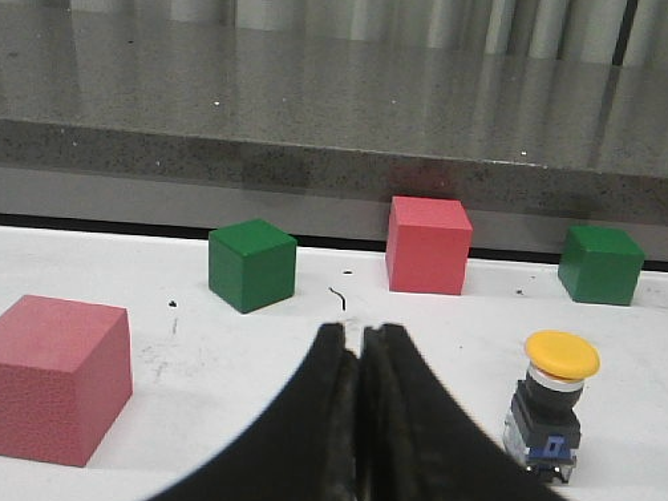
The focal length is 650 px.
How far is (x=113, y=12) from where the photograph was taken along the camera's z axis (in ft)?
3.658

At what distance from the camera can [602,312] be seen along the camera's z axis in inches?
20.46

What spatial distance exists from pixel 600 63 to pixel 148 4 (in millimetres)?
797

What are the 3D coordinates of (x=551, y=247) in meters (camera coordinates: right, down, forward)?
(0.199, -0.002, 0.587)

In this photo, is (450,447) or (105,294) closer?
(450,447)

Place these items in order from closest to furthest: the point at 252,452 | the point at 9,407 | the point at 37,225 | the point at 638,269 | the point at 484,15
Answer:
the point at 252,452 < the point at 9,407 < the point at 638,269 < the point at 37,225 < the point at 484,15

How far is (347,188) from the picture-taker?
0.564 metres

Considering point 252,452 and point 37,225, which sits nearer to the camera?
point 252,452

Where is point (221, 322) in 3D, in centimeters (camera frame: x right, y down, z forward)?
(-8.0, 5.1, 47.1)

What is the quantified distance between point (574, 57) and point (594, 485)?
0.963 meters

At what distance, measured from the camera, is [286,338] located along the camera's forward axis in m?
0.458

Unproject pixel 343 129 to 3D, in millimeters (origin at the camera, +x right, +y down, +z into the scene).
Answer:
(9, -112, 602)

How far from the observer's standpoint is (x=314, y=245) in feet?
1.955

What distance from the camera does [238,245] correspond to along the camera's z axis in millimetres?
472

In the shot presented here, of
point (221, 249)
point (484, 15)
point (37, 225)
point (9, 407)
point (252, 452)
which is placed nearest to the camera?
point (252, 452)

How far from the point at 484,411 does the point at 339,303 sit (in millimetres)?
146

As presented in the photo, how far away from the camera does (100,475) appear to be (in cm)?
34.1

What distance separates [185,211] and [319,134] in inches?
5.37

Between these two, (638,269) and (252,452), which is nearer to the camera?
(252,452)

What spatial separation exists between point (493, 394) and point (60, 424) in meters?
0.251

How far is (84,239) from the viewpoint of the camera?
1.859ft

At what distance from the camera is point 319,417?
87 mm

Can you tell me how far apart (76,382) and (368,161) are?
0.307 m
